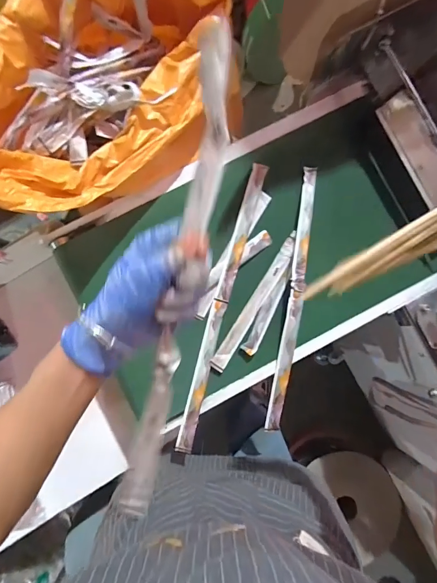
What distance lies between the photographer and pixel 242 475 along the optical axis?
1.746ft

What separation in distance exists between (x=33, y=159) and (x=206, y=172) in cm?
41.9

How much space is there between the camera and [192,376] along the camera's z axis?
638 millimetres

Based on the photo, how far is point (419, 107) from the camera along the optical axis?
0.597 meters

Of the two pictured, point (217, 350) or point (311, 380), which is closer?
point (217, 350)

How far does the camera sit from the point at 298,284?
628 mm

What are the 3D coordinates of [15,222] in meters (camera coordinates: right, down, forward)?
(-0.738, -0.249, 1.259)

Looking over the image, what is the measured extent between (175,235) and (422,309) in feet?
1.908

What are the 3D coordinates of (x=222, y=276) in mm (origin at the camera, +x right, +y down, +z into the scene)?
(7, -28, 643)

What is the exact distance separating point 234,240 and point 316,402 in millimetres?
900

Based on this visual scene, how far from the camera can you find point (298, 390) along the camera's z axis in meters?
1.348

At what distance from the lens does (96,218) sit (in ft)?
2.235

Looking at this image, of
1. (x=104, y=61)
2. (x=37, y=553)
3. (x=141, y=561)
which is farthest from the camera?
(x=37, y=553)

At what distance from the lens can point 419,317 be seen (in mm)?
664

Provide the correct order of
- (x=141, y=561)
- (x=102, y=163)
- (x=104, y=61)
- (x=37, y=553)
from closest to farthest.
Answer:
(x=141, y=561)
(x=102, y=163)
(x=104, y=61)
(x=37, y=553)

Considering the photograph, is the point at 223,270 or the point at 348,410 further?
the point at 348,410

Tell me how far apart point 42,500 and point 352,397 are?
3.148ft

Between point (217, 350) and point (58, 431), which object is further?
point (217, 350)

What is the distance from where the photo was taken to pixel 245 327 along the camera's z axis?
0.647 metres

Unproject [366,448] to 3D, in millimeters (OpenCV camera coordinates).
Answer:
(498, 526, 1168)

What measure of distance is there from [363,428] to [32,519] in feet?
3.245

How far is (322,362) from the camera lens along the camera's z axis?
1.270 metres

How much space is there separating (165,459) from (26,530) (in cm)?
36.5
